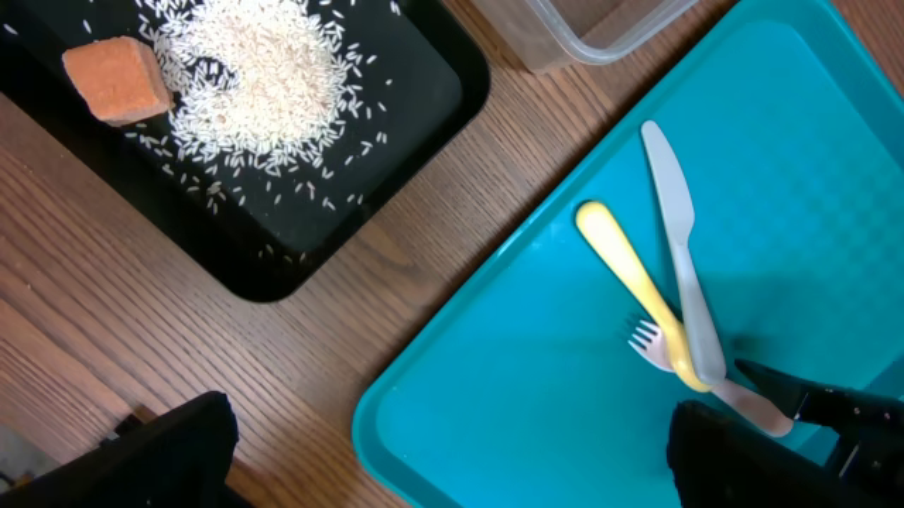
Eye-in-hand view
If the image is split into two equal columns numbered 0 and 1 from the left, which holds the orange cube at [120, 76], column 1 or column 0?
column 0

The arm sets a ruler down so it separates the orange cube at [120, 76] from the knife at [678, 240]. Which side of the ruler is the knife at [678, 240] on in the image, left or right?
right

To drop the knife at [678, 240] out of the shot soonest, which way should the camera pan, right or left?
left

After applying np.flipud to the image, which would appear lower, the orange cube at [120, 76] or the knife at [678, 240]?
the orange cube

